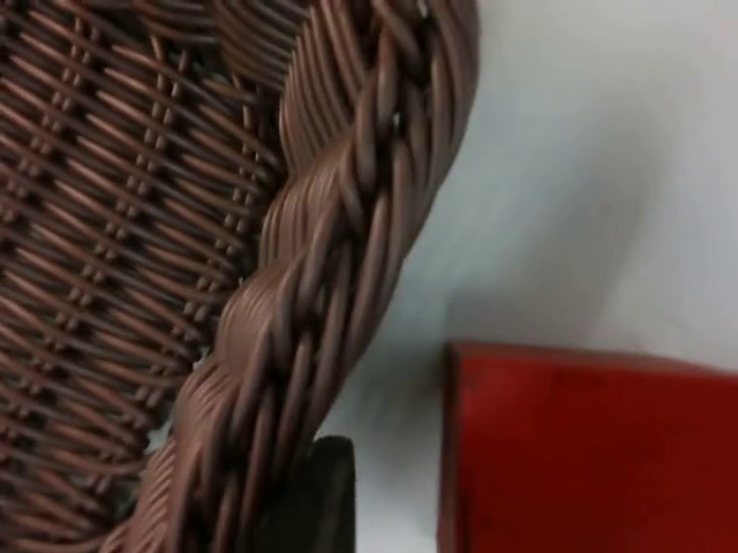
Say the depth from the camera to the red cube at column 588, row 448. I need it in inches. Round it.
5 in
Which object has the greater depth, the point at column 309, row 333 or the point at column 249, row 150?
the point at column 249, row 150
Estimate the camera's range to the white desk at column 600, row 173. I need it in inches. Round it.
7 in
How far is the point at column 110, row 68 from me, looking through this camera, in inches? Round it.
6 in
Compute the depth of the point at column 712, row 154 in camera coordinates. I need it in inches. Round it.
7 in
